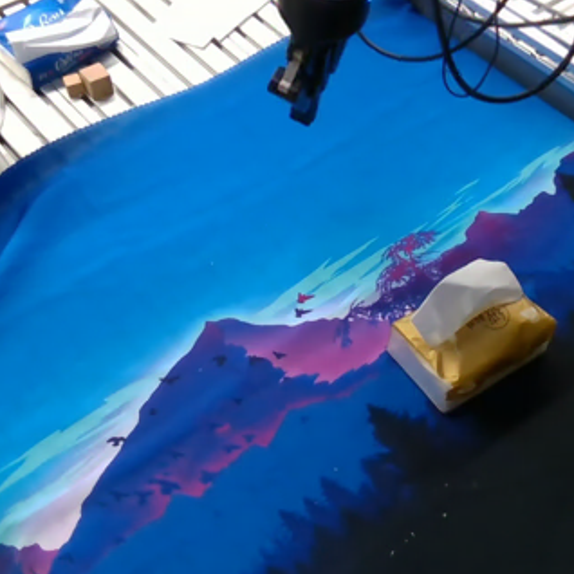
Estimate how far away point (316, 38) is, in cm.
66.3
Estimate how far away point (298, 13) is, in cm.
64.2
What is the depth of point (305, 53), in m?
0.67
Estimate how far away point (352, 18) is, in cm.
64.6
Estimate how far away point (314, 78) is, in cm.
71.4
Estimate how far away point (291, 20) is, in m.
0.65
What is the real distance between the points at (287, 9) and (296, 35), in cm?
2.1
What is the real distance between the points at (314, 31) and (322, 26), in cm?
0.8
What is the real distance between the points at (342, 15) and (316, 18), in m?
0.02
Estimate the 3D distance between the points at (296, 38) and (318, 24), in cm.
2.6
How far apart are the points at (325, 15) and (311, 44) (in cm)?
3.2
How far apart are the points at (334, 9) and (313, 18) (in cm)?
1.9
